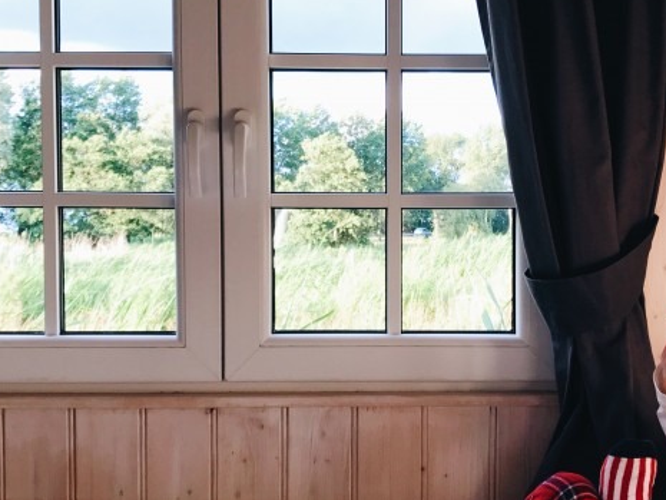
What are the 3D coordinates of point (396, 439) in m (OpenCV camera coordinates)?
(0.14, 0.42, 1.73)

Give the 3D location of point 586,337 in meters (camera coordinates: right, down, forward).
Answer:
(0.52, 0.18, 1.58)

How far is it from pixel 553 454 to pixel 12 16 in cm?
154

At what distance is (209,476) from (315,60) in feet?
3.12

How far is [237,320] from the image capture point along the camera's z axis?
1.77m

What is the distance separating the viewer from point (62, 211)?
73.2 inches

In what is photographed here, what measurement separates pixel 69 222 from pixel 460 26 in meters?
0.99

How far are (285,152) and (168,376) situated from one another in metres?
0.56

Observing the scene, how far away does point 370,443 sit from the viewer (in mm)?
1736

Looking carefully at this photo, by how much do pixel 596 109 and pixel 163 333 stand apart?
3.48 ft

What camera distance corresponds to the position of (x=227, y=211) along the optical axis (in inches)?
69.5

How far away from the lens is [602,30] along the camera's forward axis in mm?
1612

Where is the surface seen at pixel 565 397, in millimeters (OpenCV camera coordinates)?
(488, 310, 1620)

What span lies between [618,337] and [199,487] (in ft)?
3.15

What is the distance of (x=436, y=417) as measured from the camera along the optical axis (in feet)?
5.66

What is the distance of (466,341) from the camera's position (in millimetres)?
1742

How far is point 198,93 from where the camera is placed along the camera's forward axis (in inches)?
69.5

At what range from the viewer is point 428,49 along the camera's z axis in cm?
179
